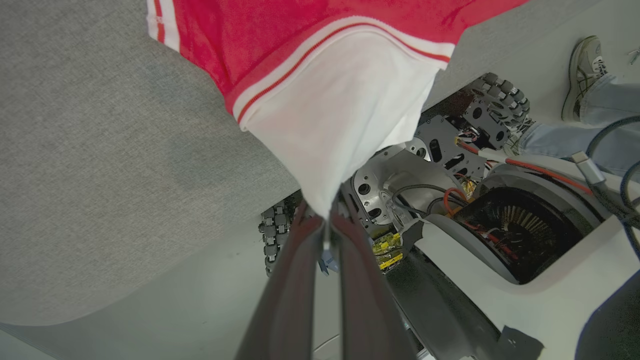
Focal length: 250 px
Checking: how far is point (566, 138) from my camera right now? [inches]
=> 26 inches
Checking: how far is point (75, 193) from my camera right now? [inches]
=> 7 inches
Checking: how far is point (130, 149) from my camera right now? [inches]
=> 7 inches
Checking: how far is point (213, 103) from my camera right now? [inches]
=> 7 inches
